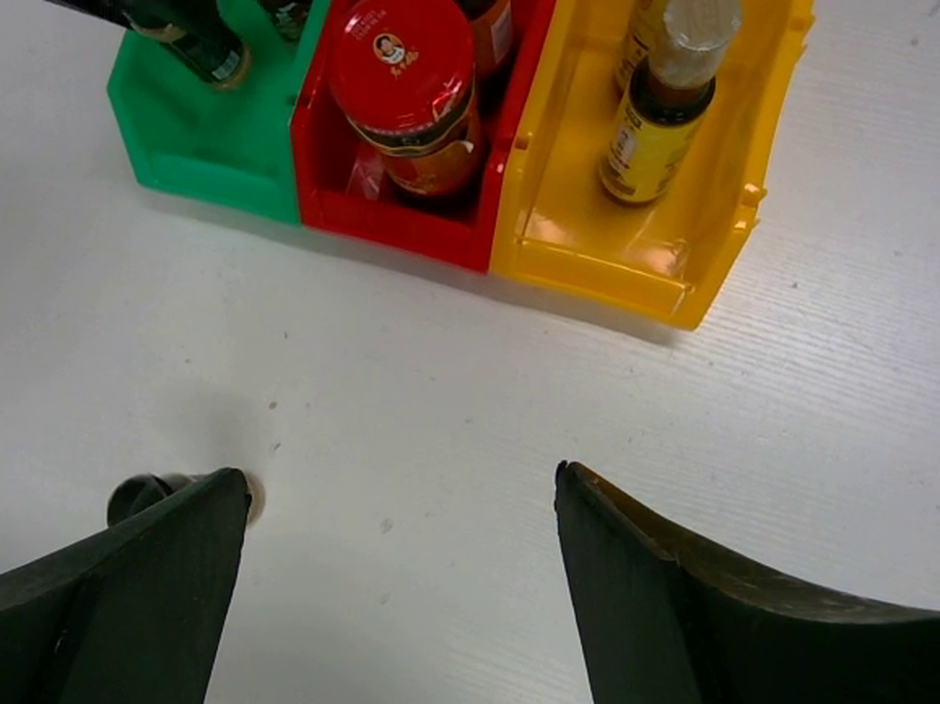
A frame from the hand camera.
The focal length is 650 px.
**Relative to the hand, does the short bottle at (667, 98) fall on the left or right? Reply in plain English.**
Looks like right.

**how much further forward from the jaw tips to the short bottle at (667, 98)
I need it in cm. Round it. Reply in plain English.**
19 cm forward.

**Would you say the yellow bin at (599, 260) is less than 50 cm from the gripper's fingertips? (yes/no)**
Yes.

